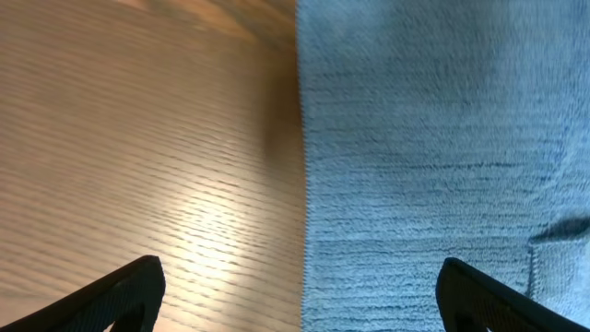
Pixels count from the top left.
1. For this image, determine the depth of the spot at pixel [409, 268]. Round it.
18 centimeters
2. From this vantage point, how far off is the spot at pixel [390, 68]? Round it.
16 centimeters
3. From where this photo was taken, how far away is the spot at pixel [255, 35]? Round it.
16 centimeters
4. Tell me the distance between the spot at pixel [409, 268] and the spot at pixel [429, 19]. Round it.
14 centimeters
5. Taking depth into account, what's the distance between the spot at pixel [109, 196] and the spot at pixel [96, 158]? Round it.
2 centimeters
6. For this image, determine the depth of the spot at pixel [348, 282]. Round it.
18 centimeters
